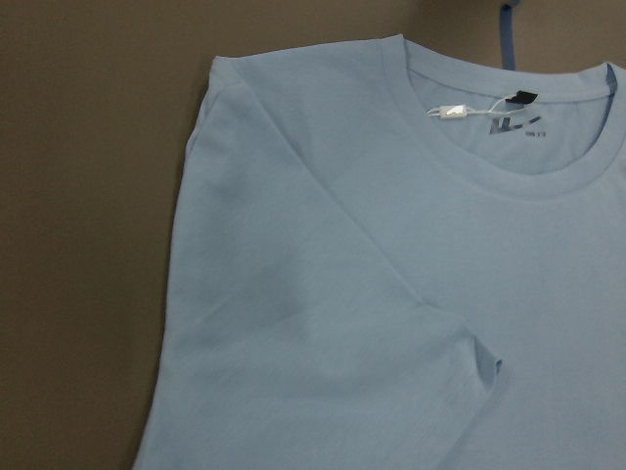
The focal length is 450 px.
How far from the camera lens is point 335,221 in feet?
0.88

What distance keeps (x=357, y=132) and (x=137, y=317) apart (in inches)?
6.62

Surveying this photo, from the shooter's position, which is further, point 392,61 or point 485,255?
point 392,61

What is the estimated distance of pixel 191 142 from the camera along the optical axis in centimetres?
26.5

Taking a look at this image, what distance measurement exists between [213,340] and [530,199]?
21.5 cm

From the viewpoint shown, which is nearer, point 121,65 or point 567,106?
point 121,65

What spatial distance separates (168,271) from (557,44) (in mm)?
319

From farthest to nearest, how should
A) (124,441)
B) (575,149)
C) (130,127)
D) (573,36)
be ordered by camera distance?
(573,36), (575,149), (130,127), (124,441)

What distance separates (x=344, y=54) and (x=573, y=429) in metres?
0.27

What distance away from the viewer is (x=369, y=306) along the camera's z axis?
255 millimetres

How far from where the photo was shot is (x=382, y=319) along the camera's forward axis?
254mm

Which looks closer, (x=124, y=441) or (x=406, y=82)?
(x=124, y=441)

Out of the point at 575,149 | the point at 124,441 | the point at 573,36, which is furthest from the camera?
the point at 573,36

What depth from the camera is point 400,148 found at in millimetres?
289

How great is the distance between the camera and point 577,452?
0.825 feet

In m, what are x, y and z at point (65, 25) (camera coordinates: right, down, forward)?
(-0.149, -0.127, 0.272)

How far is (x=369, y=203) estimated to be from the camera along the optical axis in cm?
27.4

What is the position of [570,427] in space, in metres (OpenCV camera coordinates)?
(0.145, 0.107, 0.255)

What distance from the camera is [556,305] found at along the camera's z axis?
275 millimetres

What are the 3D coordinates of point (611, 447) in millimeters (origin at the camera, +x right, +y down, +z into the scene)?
(169, 119, 256)

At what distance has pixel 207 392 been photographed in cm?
22.9

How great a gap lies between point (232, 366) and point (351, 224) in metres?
0.10

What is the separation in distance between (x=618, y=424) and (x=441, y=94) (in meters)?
0.23
